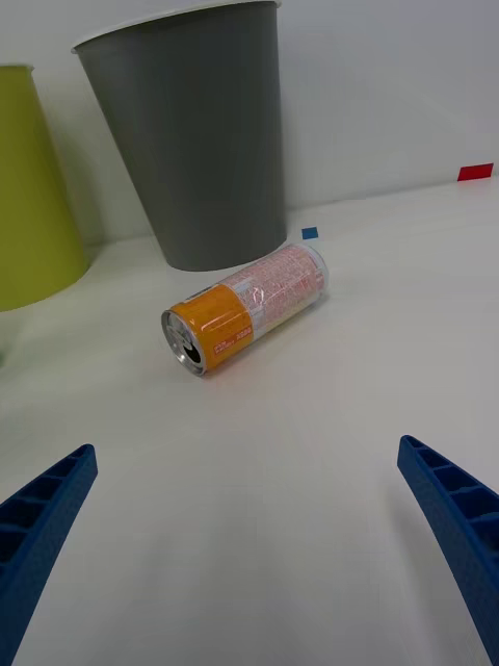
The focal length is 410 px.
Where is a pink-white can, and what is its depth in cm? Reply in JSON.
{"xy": [246, 305], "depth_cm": 29.0}
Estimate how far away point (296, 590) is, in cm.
16.6
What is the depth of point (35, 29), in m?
0.476
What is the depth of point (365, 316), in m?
0.326
